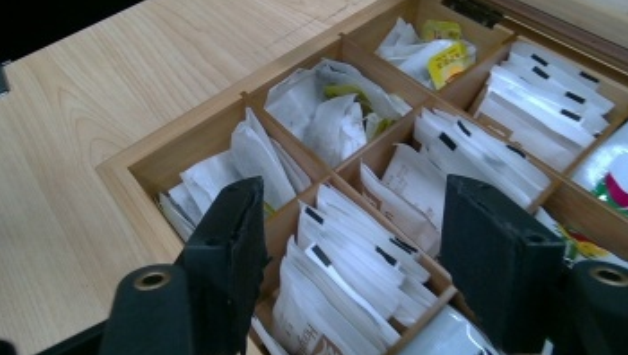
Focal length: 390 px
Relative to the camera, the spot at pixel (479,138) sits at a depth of 17.4 centimeters.
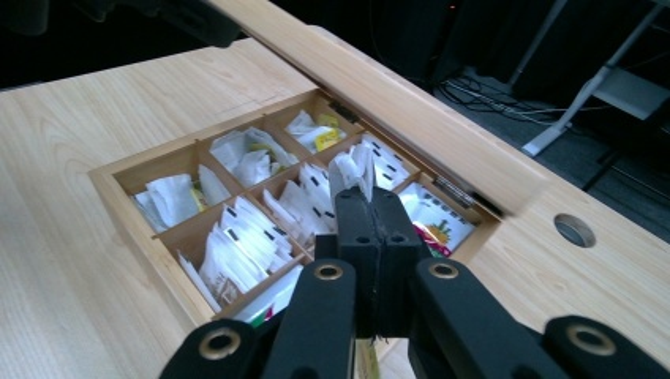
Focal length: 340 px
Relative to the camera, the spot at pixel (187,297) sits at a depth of 19.7 centimeters.
